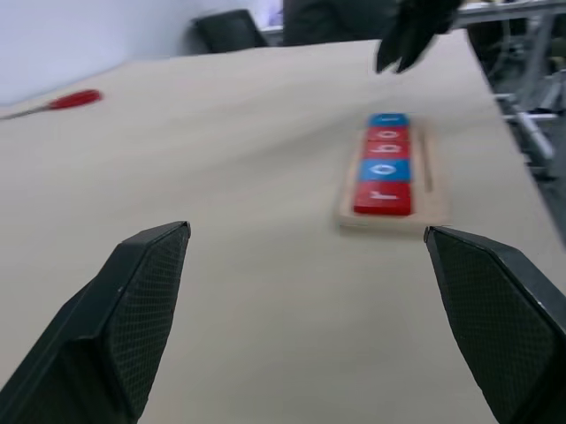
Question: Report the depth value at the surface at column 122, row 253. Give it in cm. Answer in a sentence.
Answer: Seen from the camera, the surface at column 122, row 253 lies at a depth of 7.2 cm.

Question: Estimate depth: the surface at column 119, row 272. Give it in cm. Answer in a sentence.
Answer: Judging by eye, the surface at column 119, row 272 is 6.6 cm from the camera.

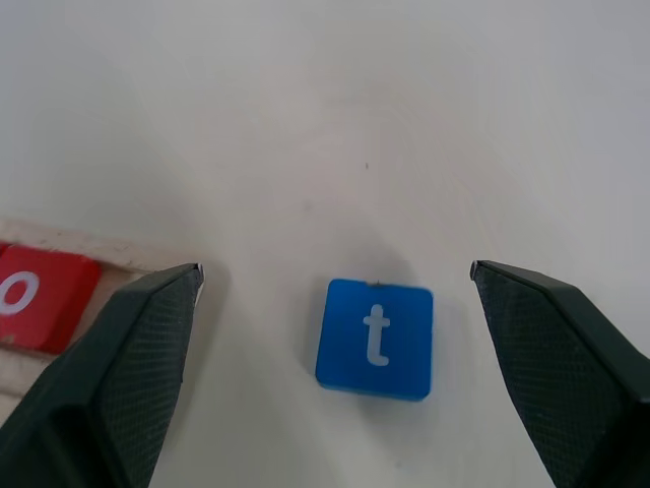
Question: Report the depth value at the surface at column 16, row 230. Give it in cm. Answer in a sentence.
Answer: Seen from the camera, the surface at column 16, row 230 lies at a depth of 14.7 cm.

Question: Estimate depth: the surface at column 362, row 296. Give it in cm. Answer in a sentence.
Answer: Judging by eye, the surface at column 362, row 296 is 12.1 cm from the camera.

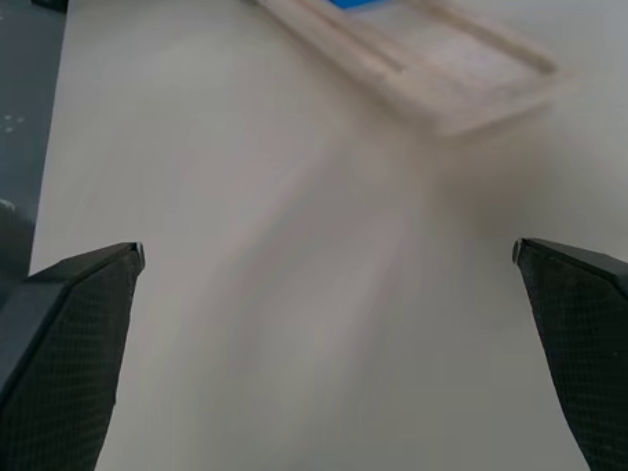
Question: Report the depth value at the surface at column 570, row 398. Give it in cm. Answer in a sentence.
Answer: Seen from the camera, the surface at column 570, row 398 lies at a depth of 8.6 cm.

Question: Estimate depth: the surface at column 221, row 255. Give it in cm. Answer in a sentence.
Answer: Judging by eye, the surface at column 221, row 255 is 17.2 cm from the camera.

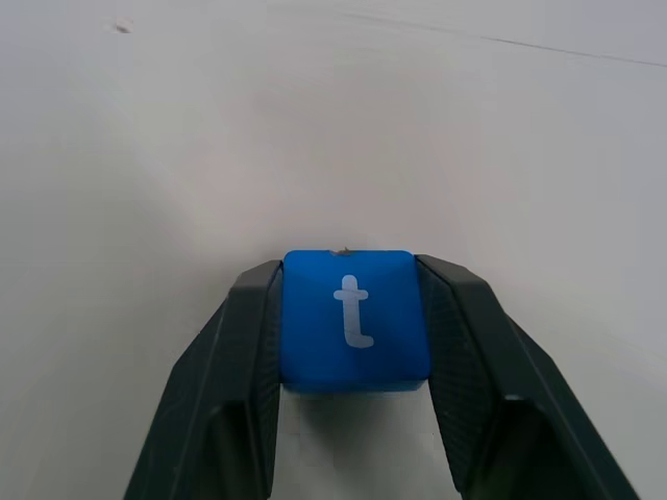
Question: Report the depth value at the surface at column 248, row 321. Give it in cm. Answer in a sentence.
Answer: Seen from the camera, the surface at column 248, row 321 lies at a depth of 6.8 cm.

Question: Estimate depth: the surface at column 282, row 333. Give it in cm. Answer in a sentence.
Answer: Judging by eye, the surface at column 282, row 333 is 8.6 cm from the camera.

